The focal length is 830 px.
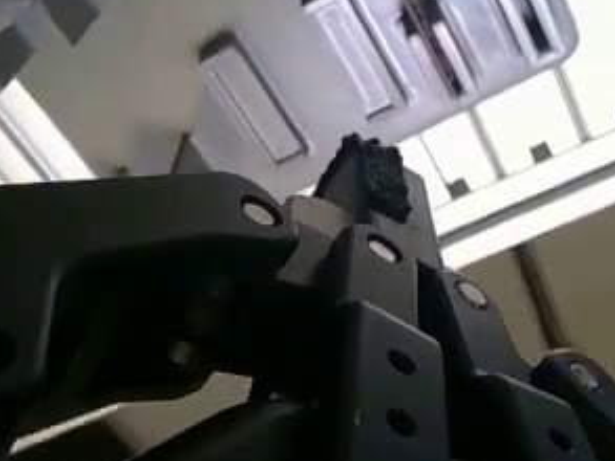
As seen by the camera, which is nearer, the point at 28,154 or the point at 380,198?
the point at 380,198

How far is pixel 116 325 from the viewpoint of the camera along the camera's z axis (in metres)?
0.098

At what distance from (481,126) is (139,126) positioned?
0.145m

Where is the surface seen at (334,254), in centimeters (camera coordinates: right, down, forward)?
(0.4, 0.3, 11.2)

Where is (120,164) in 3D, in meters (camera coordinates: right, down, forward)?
(-0.080, -0.029, 0.362)

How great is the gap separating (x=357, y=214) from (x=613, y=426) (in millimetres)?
54

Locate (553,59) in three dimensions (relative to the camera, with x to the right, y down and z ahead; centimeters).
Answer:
(9.6, -6.7, 31.7)

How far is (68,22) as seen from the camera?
0.296m

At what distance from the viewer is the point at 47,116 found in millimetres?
351

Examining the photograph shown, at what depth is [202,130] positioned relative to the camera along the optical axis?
349 mm

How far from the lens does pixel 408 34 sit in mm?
320

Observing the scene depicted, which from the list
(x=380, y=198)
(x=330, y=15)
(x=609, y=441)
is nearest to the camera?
(x=609, y=441)

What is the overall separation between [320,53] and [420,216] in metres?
0.195

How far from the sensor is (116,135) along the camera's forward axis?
353mm

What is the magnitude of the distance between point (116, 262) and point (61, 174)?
0.299 metres

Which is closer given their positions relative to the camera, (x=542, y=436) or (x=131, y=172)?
(x=542, y=436)

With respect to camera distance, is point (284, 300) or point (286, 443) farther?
point (284, 300)

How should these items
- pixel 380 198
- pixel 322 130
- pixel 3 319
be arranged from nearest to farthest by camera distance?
pixel 3 319 < pixel 380 198 < pixel 322 130

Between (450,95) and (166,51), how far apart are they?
11.4 cm

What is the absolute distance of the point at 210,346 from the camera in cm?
10.8

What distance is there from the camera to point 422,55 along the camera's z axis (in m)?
0.323

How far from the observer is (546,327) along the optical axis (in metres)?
0.602

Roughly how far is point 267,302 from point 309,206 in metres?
0.030
